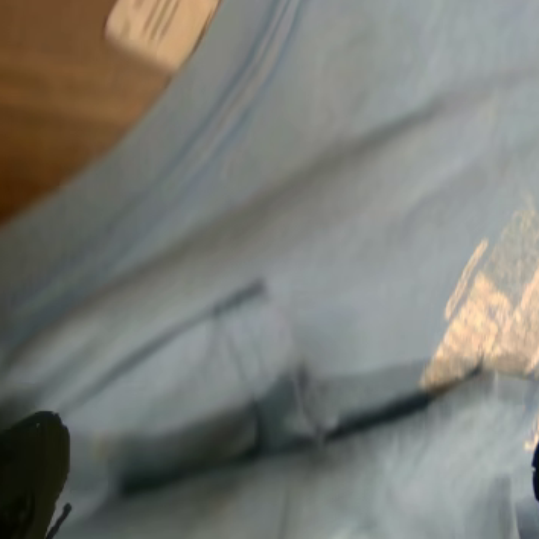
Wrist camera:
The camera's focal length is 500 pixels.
How far do I shift left or right to line up with the fabric at (419, 244)? No need to be exact. Don't use digits.
Answer:
right four centimetres
How far apart are the jaw tips and the small white tag at (159, 20)? No need to be exact. Don't use digits.
Answer:
eleven centimetres
How far forward along the approach axis does the fabric at (419, 244) sit relative to the gripper's fingertips? No need to be exact. Don't use digits.
Answer:
nine centimetres
